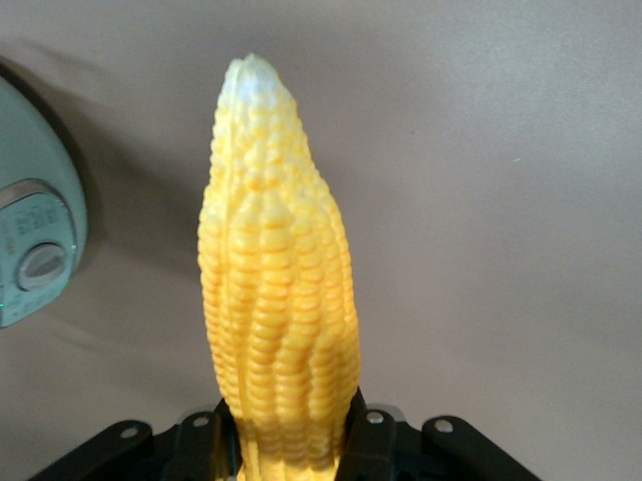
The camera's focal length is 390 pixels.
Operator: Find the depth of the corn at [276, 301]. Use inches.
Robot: 3.9 in
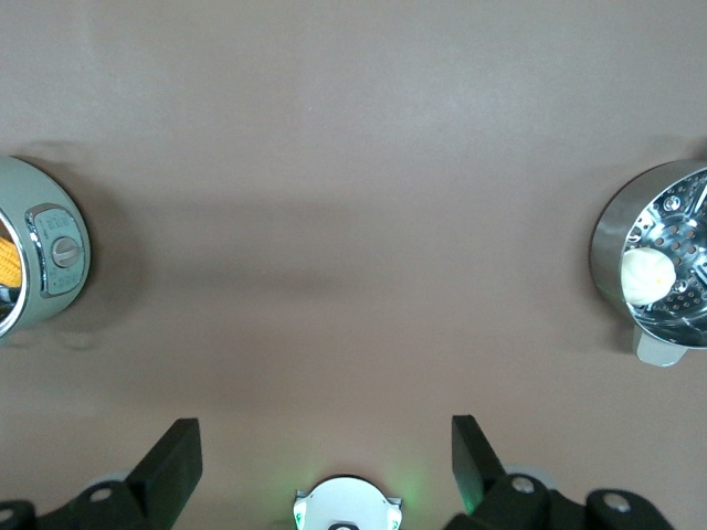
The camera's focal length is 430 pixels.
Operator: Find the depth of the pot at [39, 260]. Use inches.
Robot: 20.5 in
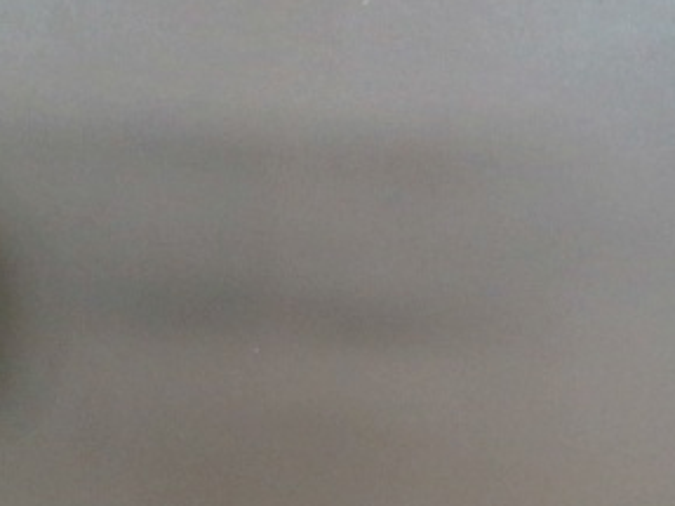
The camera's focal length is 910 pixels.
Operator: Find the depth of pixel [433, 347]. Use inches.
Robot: 23.7 in
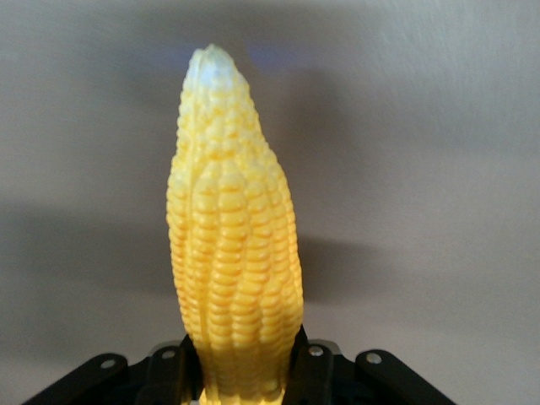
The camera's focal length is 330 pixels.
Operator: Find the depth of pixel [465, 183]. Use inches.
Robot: 5.3 in
